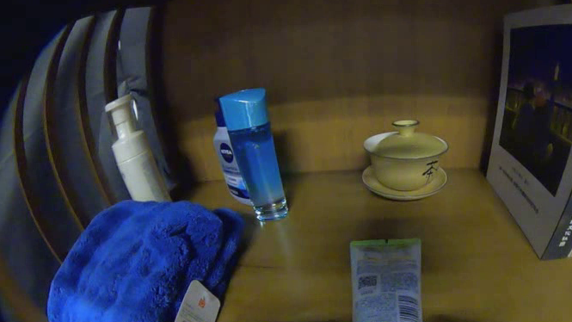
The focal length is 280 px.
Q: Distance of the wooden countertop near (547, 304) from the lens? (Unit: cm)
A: 11.0 centimetres
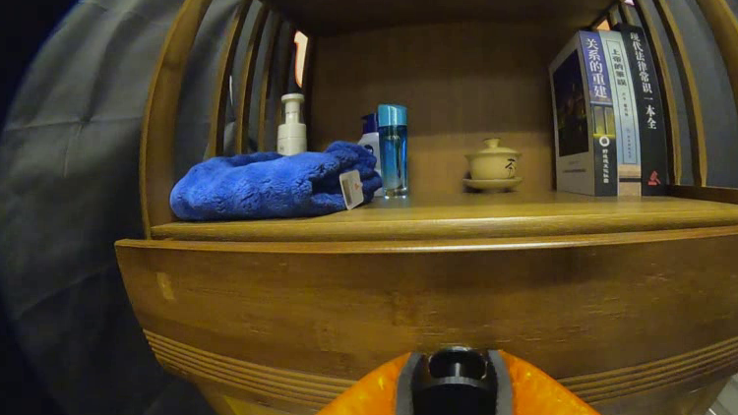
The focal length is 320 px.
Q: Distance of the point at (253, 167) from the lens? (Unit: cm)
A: 25.2 centimetres
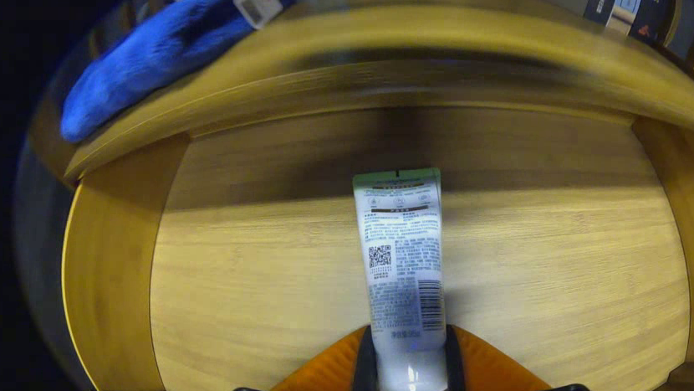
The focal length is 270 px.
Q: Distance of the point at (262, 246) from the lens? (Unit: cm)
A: 18.8 centimetres
